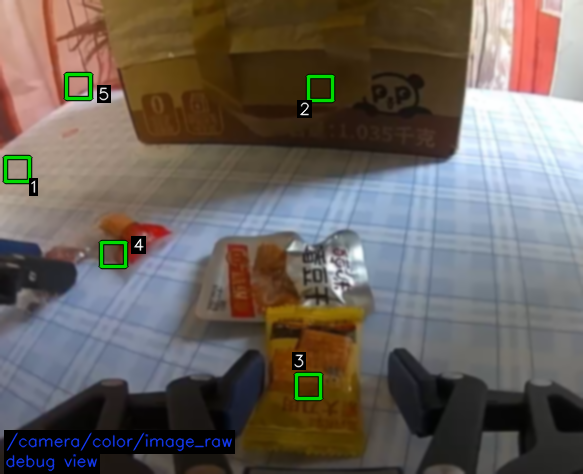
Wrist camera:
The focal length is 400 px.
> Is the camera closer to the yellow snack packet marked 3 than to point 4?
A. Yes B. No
A
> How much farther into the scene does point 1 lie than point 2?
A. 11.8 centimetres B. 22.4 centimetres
A
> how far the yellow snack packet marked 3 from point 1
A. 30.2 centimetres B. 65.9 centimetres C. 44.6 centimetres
C
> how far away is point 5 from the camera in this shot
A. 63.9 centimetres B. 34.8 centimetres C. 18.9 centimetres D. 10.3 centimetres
A
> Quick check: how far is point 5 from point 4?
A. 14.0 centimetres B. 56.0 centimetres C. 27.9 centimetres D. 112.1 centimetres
B
